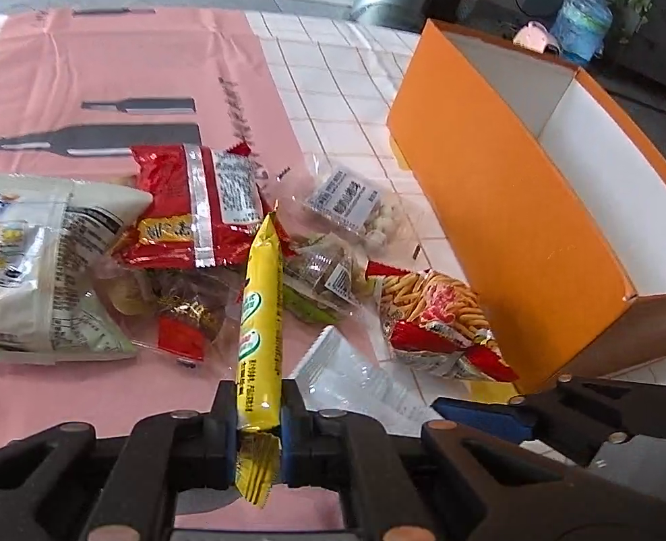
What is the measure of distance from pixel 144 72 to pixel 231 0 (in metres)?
1.344

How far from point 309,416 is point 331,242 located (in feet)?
0.649

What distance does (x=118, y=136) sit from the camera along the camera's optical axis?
14.23 inches

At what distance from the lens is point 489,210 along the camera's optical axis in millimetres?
349

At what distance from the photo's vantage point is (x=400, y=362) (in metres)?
0.299

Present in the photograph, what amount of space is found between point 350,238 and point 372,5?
1.588m

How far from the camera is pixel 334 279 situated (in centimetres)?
28.2

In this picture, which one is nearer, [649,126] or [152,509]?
[152,509]

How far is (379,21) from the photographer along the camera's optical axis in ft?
5.495

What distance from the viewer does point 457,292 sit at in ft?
0.942

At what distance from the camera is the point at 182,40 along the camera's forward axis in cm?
47.8

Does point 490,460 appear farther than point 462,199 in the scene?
No

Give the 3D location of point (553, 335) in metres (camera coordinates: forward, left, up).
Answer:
(0.294, -0.140, -0.040)

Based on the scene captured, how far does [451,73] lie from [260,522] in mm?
342

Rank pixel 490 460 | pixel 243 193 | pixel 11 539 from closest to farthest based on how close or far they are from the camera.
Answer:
1. pixel 11 539
2. pixel 490 460
3. pixel 243 193

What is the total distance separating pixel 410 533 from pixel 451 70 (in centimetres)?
37.5

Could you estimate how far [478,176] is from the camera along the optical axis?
35.6 cm

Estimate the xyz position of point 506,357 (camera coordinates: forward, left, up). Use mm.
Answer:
(335, -123, -60)

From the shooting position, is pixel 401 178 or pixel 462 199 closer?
pixel 462 199

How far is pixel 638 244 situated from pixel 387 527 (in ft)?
1.578

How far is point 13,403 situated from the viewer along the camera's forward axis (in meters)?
0.213

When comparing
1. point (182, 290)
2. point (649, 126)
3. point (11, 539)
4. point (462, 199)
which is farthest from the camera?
point (649, 126)

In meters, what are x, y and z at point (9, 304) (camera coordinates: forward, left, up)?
(0.199, 0.150, -0.016)
